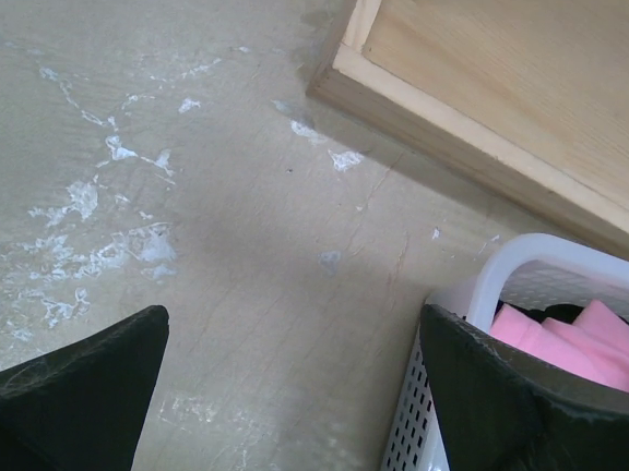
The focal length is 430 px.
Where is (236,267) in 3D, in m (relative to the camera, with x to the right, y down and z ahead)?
(-0.049, 0.020, 0.270)

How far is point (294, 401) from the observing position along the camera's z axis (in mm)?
281

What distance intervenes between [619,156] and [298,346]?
1.057 ft

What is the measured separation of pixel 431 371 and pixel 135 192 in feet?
0.650

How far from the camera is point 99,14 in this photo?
0.246 metres

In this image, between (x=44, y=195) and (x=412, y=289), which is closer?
(x=44, y=195)

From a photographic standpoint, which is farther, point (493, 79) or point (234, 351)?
point (493, 79)

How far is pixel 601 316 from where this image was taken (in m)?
0.250

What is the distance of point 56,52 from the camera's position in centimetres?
23.9

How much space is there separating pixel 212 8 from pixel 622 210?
0.315 m

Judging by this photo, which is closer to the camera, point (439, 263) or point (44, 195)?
point (44, 195)

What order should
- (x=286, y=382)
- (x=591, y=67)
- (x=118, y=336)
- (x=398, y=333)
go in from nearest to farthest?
(x=118, y=336) < (x=286, y=382) < (x=398, y=333) < (x=591, y=67)

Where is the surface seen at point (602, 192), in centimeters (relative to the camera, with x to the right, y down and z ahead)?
(24.7, -3.7, 35.9)

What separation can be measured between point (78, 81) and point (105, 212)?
76 millimetres

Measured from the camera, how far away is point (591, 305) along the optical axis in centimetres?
25.5

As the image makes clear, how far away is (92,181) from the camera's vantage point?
244 mm

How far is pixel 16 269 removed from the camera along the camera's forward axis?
0.763 feet

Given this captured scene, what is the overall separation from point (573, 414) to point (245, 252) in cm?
22.6

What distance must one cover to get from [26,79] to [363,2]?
19.2 cm

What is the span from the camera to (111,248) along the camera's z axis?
24.7 centimetres

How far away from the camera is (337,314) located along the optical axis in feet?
0.954

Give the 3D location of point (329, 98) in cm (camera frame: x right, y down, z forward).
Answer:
(0.9, -8.8, 27.4)

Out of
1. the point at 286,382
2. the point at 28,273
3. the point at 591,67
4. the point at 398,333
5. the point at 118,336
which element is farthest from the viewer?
the point at 591,67
